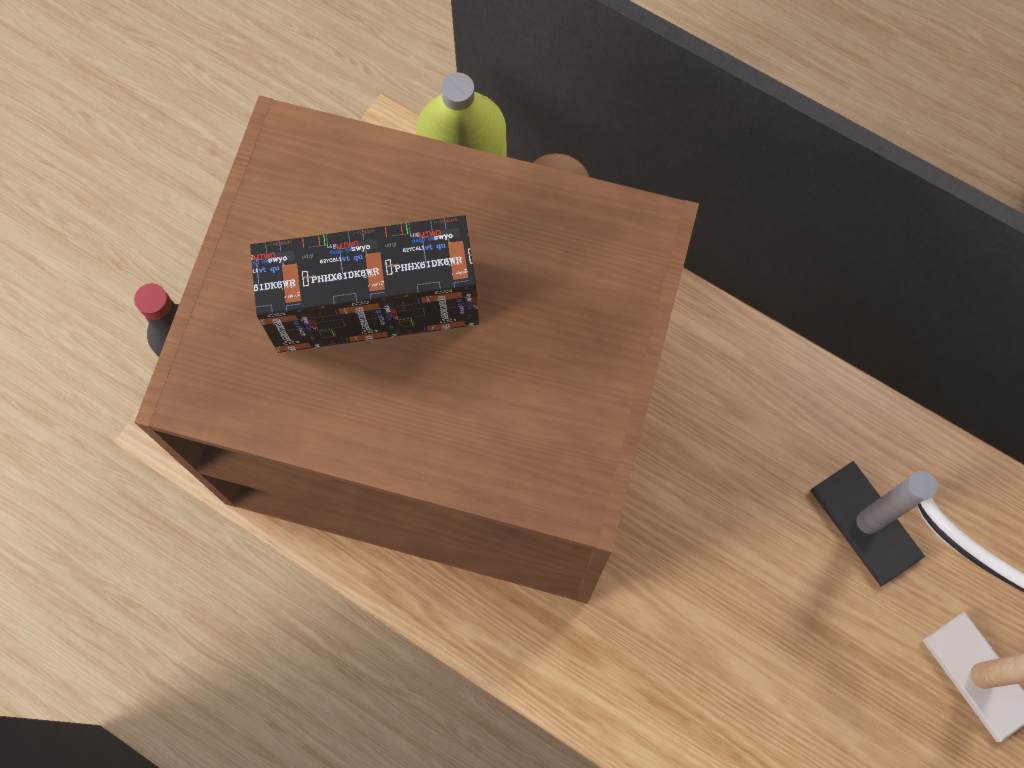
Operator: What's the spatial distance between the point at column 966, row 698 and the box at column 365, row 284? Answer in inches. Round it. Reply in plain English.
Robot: The Euclidean distance from the point at column 966, row 698 to the box at column 365, row 284 measures 30 inches.
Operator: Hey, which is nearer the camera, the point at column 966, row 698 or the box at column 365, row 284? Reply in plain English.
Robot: Of the two, the point at column 966, row 698 and the box at column 365, row 284, the one nearest the camera is the box at column 365, row 284.
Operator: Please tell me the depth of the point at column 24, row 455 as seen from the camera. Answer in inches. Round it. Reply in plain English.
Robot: Seen from the camera, the point at column 24, row 455 lies at a depth of 78 inches.
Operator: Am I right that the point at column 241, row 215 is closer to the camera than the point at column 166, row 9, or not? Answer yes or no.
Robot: Yes
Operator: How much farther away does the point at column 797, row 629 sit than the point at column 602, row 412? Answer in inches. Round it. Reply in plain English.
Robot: Relative to the point at column 602, row 412, the point at column 797, row 629 is further back by 11 inches.
